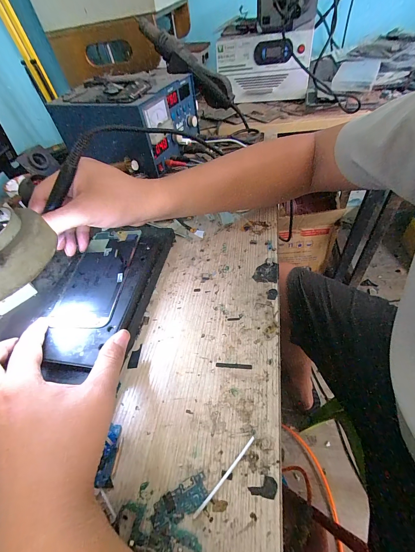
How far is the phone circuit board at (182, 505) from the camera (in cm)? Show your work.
Endpoints: (151, 523), (206, 486)
Actual span ≈ 5.1 cm
Span in pixels = √((206 - 151)² + (523 - 486)²) = 66 px
Focal length ≈ 250 px
Depth = focal length × actual span / span in pixels = 250 × 5.1 / 66 = 19.3 cm
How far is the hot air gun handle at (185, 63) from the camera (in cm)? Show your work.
Endpoints: (138, 26), (233, 103)
Actual span ≈ 24.9 cm
Span in pixels = √((233 - 138)² + (103 - 26)²) = 122 px
Depth = focal length × actual span / span in pixels = 250 × 24.9 / 122 = 51.0 cm
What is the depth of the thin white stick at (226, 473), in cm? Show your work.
Endpoints: (254, 437), (193, 518)
Actual span ≈ 8.1 cm
Span in pixels = √((254 - 193)² + (518 - 437)²) = 101 px
Depth = focal length × actual span / span in pixels = 250 × 8.1 / 101 = 20.0 cm
